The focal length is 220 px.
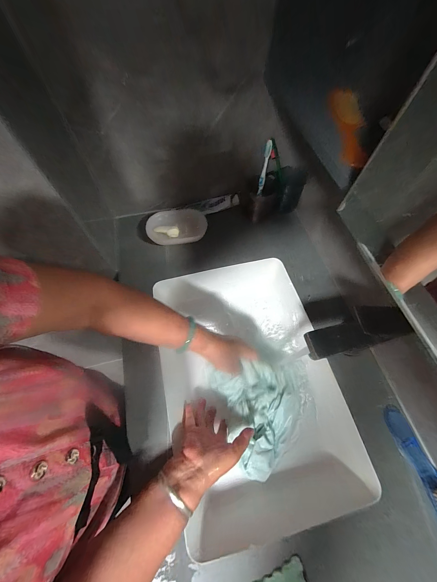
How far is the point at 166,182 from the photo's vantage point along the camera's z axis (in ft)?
2.17

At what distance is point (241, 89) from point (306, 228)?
0.33 metres

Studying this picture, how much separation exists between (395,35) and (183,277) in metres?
0.56

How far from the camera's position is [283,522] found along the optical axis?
0.37m

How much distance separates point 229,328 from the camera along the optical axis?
624mm

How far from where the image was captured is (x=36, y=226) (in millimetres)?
384

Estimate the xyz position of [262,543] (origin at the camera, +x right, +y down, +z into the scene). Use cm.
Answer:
(6.7, 38.8, 34.3)

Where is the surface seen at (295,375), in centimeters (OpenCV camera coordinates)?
(18.8, 20.6, 54.4)

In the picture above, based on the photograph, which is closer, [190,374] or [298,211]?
[190,374]

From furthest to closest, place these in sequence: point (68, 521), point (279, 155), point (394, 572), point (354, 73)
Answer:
point (279, 155) → point (354, 73) → point (394, 572) → point (68, 521)

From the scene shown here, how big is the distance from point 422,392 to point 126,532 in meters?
0.51

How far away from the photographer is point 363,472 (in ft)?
1.38

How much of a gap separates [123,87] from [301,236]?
1.608 feet

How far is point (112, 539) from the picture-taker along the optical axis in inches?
10.73

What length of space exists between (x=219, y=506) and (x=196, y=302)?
16.68 inches

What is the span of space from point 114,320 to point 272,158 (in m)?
0.56

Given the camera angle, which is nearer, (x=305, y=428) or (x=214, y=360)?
(x=214, y=360)

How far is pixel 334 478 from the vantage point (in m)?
0.43

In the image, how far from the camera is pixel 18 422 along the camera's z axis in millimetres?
209

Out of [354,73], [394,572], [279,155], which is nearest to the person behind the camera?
[394,572]

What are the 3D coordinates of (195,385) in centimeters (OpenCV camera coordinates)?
(-5.6, 22.7, 53.4)

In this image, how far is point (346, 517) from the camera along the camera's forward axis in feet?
1.17

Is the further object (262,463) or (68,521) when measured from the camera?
(262,463)
